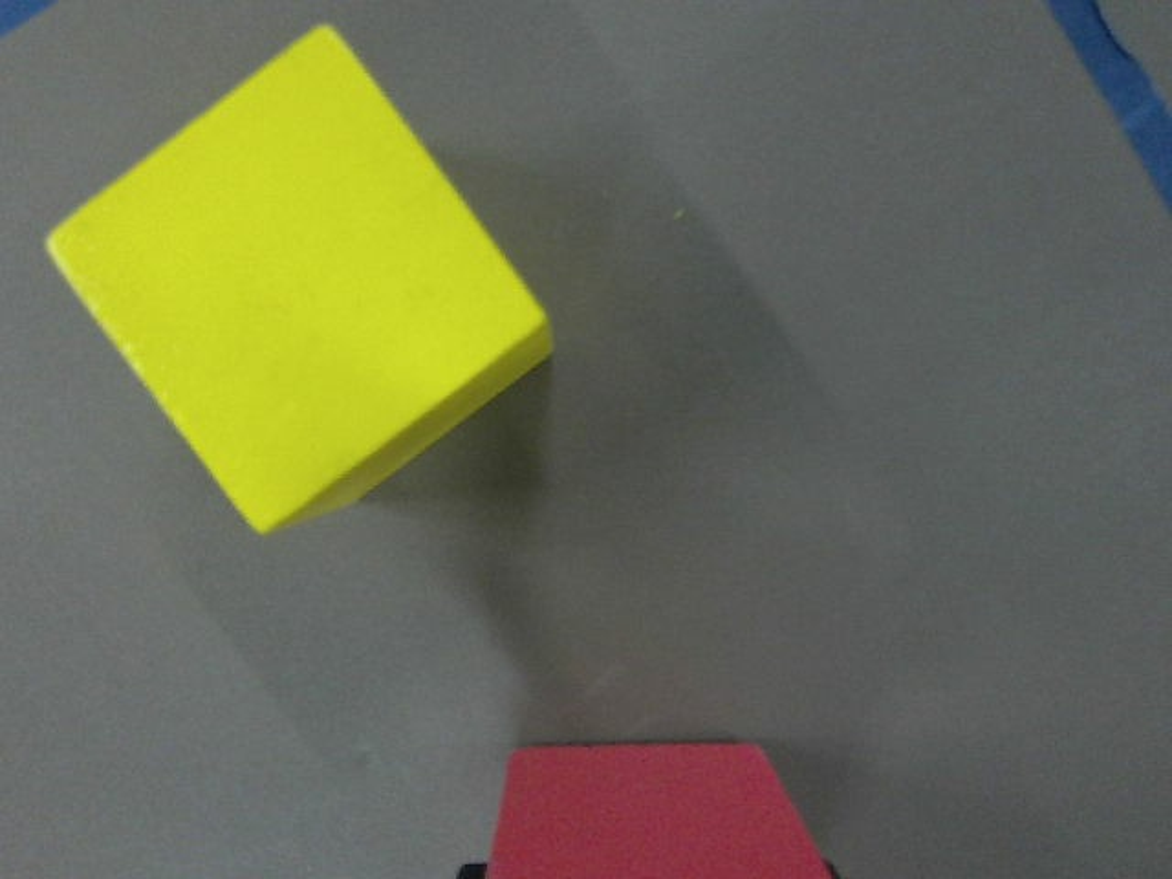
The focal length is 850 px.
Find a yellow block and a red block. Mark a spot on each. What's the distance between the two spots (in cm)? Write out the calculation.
Yellow block: pixel (286, 270), depth ~ 11.6 cm
Red block: pixel (616, 810), depth ~ 14.6 cm
Gap across the image ~ 9.8 cm
Depth gap = 14.6 - 11.6 = 3.0 cm
Total distance = sqrt(gap across the image**2 + depth gap**2) = sqrt(9.8**2 + 3.0**2) = 10.2 cm
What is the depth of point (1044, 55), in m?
0.174
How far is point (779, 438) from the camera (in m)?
0.176
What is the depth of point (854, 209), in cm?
17.5
